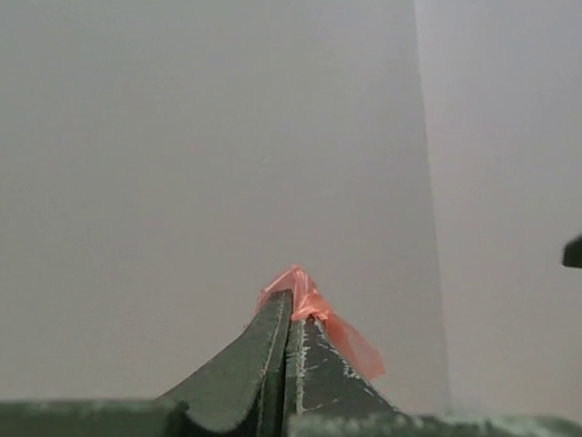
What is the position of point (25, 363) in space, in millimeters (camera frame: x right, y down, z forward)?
(-244, 133, 484)

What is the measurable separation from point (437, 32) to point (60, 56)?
54.3cm

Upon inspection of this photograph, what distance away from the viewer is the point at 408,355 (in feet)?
2.813

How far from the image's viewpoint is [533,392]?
808 mm

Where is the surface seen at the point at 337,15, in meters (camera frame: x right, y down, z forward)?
(0.065, -0.278, 0.705)

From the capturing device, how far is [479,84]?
743 mm

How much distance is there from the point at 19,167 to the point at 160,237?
15.4 cm

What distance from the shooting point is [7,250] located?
47.0cm

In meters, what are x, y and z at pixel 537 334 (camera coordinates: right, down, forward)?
(0.383, 0.180, 0.775)

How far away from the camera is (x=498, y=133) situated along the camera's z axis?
2.423ft

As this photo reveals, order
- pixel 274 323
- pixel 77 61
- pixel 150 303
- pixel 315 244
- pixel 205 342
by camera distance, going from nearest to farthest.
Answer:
pixel 274 323
pixel 77 61
pixel 150 303
pixel 205 342
pixel 315 244

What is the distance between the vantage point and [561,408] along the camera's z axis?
2.547 feet

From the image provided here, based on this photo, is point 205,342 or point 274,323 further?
point 205,342

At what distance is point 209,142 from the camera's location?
0.593m

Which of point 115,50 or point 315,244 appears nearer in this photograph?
point 115,50

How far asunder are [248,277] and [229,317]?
0.173 ft

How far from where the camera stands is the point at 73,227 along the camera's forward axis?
0.505 metres

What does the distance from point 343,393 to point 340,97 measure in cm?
67.0

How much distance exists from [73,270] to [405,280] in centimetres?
51.8

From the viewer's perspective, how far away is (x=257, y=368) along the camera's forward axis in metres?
0.092

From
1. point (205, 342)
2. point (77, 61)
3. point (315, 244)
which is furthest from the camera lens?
point (315, 244)

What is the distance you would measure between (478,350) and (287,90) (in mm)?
552

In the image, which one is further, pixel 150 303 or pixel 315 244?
pixel 315 244
